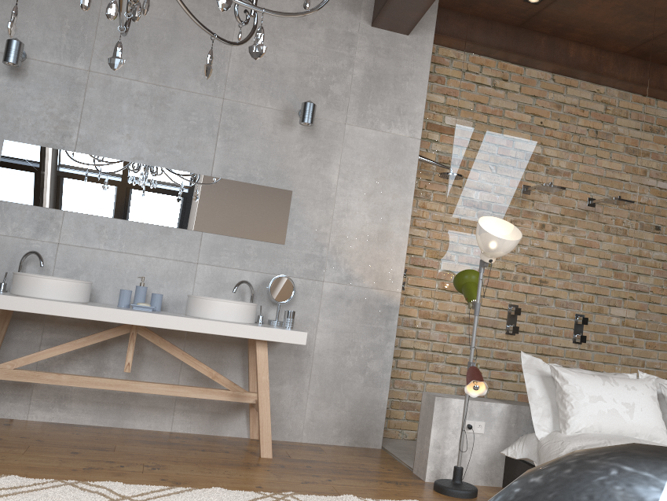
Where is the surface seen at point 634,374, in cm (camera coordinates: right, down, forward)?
(196, 81, 449)

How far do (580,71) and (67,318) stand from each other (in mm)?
3757

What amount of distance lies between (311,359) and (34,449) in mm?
1811

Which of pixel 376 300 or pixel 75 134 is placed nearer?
pixel 75 134

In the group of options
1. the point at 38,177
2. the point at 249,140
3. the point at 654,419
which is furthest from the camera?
the point at 249,140

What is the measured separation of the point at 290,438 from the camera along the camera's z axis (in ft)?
15.6

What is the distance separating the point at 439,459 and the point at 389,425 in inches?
49.9

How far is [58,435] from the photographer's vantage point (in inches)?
161

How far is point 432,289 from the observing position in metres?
5.49

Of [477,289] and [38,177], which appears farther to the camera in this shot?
[38,177]

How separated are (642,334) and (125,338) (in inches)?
136

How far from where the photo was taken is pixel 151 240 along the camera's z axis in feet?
15.1

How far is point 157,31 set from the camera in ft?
15.3

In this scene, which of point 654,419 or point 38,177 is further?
point 38,177

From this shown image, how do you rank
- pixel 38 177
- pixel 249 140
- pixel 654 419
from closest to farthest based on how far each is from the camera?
1. pixel 654 419
2. pixel 38 177
3. pixel 249 140

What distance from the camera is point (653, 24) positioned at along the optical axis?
4.86 m

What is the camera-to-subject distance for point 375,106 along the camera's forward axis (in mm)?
5005

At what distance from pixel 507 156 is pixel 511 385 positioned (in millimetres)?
1489

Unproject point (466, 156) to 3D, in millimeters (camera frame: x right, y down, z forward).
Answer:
(859, -610, 4471)

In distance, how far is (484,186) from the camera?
4489 mm

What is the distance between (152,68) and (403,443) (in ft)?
10.6

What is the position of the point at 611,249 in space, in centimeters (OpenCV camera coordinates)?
(190, -1, 470)

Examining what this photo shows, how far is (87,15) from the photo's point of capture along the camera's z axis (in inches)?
180
